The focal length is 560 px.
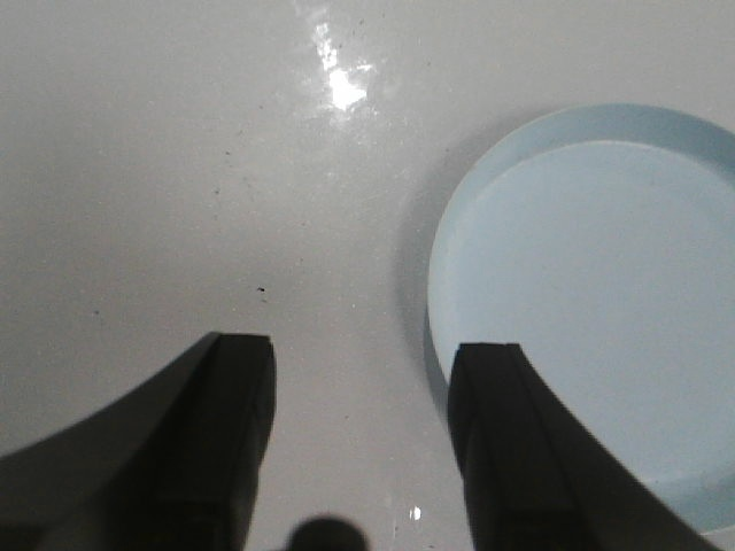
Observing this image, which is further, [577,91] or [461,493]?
[577,91]

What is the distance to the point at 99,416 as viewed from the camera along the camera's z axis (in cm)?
8.0

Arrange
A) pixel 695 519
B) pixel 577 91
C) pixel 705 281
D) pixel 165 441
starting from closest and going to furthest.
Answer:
1. pixel 165 441
2. pixel 695 519
3. pixel 705 281
4. pixel 577 91

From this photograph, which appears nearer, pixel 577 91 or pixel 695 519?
pixel 695 519

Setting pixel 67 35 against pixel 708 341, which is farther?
pixel 67 35

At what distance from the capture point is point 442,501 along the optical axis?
0.800 feet

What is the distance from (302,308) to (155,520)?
0.19 meters

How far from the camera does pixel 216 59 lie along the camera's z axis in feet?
0.98

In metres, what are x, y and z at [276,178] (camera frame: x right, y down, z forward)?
(-0.046, -0.036, 0.280)

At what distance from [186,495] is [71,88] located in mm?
279

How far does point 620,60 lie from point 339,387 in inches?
8.76

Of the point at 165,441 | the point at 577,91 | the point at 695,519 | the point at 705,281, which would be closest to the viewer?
the point at 165,441

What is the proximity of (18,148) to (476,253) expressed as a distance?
9.16 inches

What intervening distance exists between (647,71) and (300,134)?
7.25 inches

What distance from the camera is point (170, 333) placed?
26.1 centimetres

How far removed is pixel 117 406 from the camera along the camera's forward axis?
83 mm

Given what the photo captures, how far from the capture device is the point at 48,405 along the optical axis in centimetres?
25.3

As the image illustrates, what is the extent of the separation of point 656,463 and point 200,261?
0.23 metres

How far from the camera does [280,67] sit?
297mm

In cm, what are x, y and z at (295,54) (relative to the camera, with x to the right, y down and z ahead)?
(-3.8, -10.3, 29.9)

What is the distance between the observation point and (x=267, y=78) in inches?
11.61

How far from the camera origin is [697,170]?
28.3 centimetres

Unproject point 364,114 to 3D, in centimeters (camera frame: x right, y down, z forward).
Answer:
(-0.2, -7.0, 29.0)
